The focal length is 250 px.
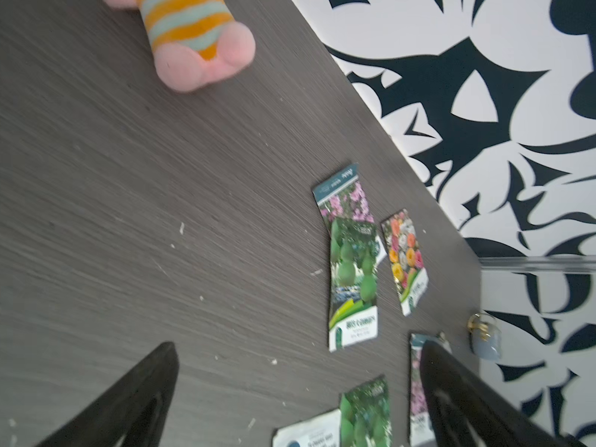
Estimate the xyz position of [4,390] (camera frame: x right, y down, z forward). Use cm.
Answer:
(-18.6, 9.8, 15.8)

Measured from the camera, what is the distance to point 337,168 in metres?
0.406

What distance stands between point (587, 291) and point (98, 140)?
1098 millimetres

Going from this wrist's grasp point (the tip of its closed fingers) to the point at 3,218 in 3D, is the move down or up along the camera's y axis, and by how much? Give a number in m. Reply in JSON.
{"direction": "up", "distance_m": 0.051}

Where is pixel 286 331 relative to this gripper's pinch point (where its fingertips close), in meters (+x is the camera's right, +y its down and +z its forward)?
(-0.012, 0.072, 0.204)

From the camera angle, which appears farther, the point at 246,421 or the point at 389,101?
the point at 389,101

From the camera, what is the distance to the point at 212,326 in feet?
0.804

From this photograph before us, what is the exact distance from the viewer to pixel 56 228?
7.08 inches

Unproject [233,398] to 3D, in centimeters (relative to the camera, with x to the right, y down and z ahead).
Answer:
(-6.4, 16.1, 25.2)

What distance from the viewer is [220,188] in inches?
10.52

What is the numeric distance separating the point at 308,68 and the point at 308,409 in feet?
1.476

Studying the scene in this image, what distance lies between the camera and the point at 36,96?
0.180 meters

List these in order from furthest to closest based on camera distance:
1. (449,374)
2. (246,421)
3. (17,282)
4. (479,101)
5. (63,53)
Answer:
(479,101) → (246,421) → (63,53) → (17,282) → (449,374)

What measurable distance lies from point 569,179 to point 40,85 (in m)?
0.852

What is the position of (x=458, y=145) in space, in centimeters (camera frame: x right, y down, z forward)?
(34.7, -15.9, 54.4)

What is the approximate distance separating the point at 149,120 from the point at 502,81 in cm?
54.2

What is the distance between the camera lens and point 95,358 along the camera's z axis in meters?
0.187

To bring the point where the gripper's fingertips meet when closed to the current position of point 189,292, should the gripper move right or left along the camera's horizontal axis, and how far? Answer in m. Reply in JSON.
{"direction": "left", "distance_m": 0.101}

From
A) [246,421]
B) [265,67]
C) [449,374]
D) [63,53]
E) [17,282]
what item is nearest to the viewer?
[449,374]

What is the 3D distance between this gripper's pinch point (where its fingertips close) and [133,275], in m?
0.176

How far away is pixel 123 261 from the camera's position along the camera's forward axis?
20.4cm

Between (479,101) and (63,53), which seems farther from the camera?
(479,101)

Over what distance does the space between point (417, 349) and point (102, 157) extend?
0.551 metres

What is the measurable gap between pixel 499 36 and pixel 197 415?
0.602 m

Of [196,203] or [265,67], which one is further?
[265,67]

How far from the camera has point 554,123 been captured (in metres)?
0.458

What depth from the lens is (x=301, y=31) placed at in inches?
15.48
